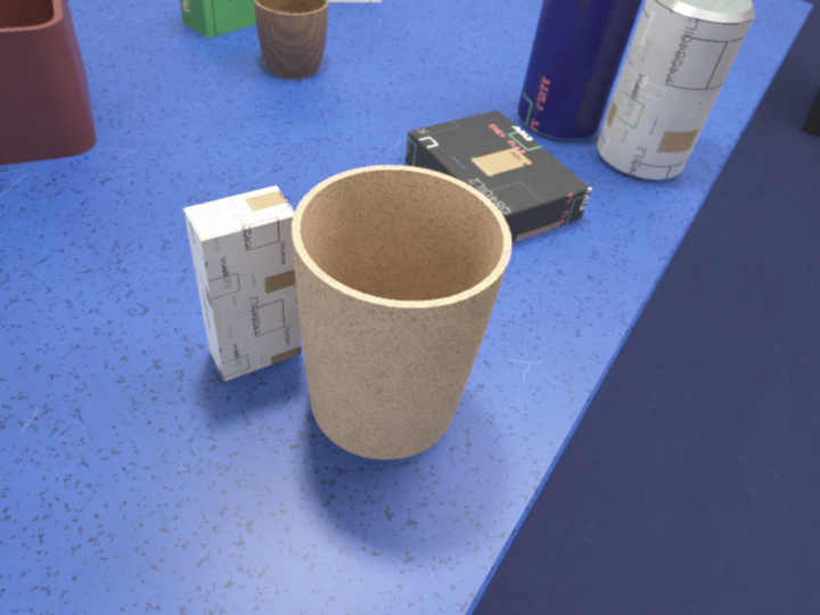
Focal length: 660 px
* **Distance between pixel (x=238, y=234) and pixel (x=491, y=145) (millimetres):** 235 millimetres
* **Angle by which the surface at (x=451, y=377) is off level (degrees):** 87 deg
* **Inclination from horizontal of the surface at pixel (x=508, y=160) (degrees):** 0 deg
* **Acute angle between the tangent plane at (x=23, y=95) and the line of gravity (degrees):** 0 deg
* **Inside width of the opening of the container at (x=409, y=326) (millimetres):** 77 millimetres
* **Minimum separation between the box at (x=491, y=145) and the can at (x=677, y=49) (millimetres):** 60 millimetres
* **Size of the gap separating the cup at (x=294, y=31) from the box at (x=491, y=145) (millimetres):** 130 millimetres
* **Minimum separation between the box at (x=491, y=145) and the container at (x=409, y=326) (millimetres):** 93 millimetres
